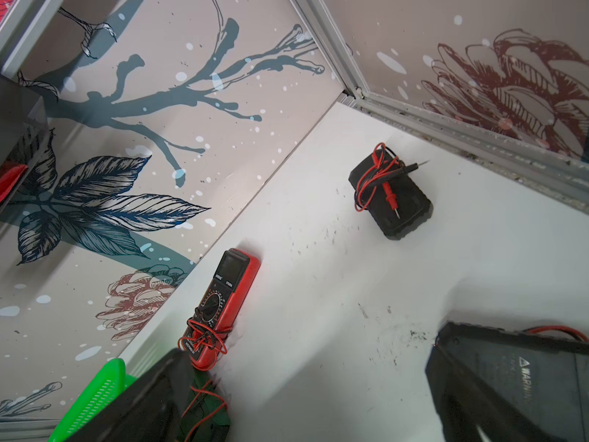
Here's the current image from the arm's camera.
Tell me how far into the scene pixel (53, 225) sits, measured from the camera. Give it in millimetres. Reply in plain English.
About 529 mm from the camera.

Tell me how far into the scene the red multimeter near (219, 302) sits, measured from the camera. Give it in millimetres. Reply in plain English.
About 448 mm from the camera.

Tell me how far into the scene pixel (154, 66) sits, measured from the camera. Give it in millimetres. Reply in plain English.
About 460 mm from the camera.

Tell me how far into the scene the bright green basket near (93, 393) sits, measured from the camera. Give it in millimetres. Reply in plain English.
About 478 mm from the camera.

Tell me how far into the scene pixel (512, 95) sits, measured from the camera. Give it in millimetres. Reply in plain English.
About 278 mm from the camera.

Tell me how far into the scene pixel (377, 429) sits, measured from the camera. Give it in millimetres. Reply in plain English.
About 247 mm from the camera.

